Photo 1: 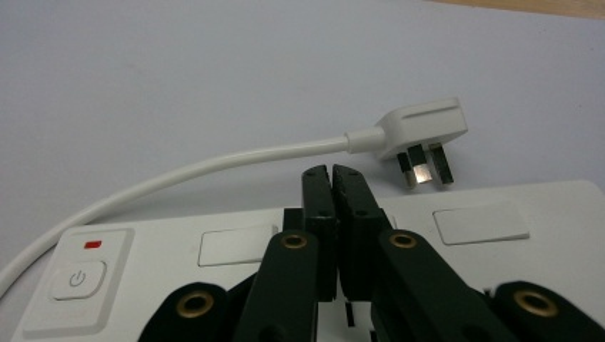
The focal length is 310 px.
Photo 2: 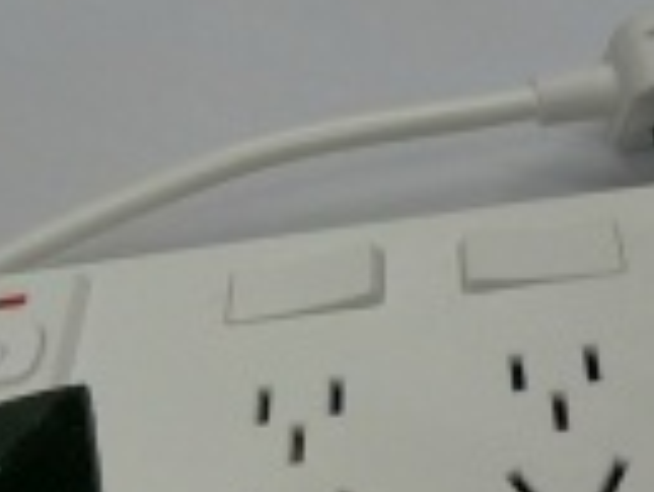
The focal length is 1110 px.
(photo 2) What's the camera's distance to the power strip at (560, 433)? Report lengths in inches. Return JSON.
{"result_in": 6.8}
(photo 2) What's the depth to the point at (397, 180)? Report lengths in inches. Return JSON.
{"result_in": 10.2}
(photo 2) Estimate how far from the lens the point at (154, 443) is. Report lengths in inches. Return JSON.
{"result_in": 7.5}
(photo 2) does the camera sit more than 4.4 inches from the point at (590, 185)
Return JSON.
{"result": true}
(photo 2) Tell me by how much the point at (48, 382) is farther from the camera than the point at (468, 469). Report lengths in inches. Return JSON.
{"result_in": 1.3}
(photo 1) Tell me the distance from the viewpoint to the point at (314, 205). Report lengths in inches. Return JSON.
{"result_in": 3.2}
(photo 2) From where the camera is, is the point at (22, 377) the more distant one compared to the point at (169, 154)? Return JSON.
{"result": false}
